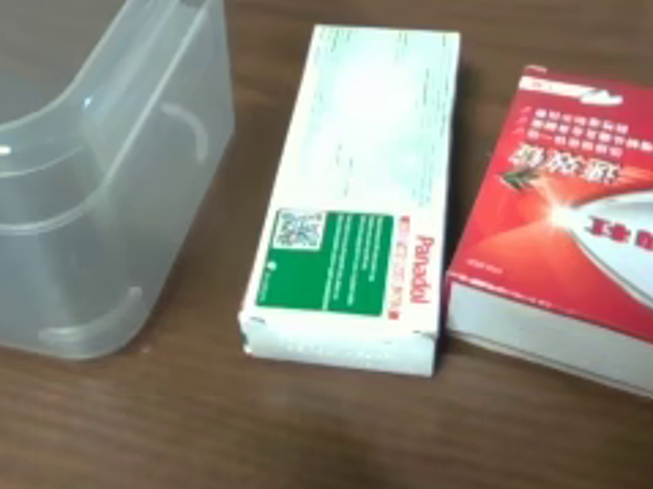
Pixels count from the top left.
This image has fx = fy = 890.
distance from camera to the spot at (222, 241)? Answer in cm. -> The z-distance from the camera to the spot at (222, 241) is 27.9 cm.
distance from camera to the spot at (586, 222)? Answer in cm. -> The z-distance from the camera to the spot at (586, 222) is 23.8 cm.
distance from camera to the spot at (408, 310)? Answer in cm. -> The z-distance from the camera to the spot at (408, 310) is 23.2 cm.
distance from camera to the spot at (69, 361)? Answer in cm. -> The z-distance from the camera to the spot at (69, 361) is 25.4 cm.
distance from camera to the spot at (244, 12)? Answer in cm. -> The z-distance from the camera to the spot at (244, 12) is 35.3 cm.
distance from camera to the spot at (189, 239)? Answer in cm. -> The z-distance from the camera to the spot at (189, 239) is 27.9 cm.
